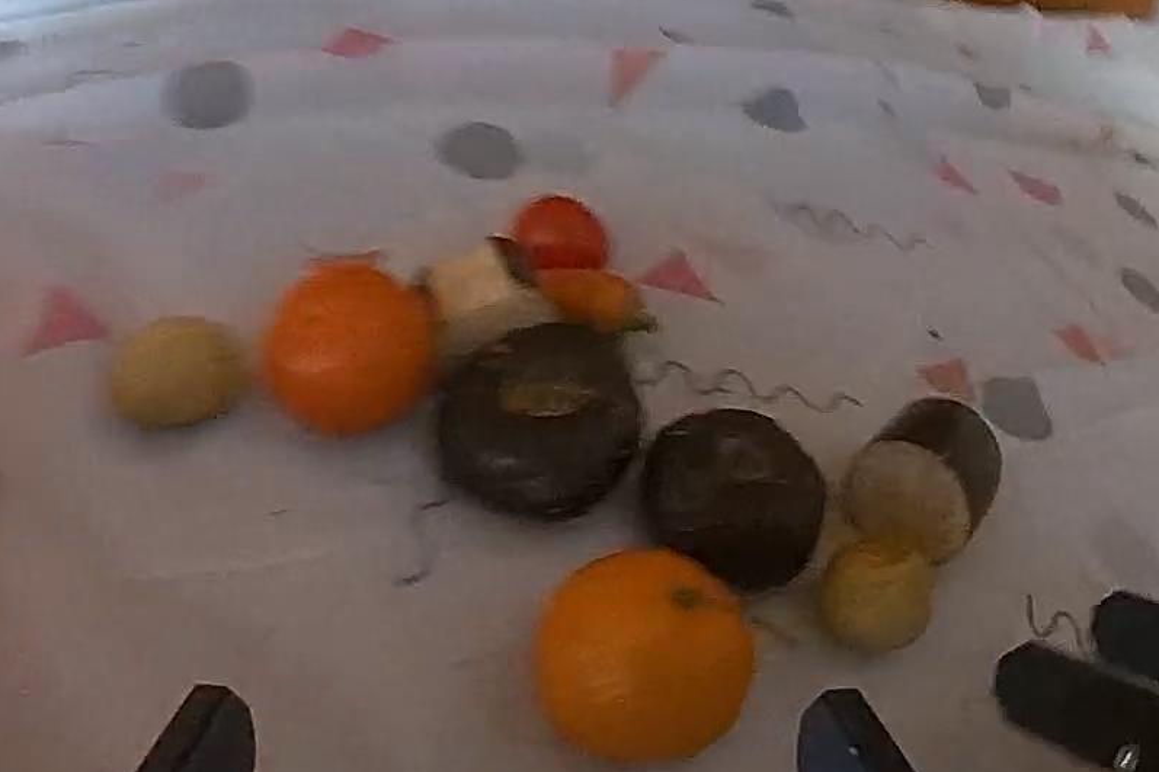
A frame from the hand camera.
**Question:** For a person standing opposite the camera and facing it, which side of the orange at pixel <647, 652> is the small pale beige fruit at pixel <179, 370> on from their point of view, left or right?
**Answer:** right

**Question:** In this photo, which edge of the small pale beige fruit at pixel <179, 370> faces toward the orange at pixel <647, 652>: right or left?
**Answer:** right

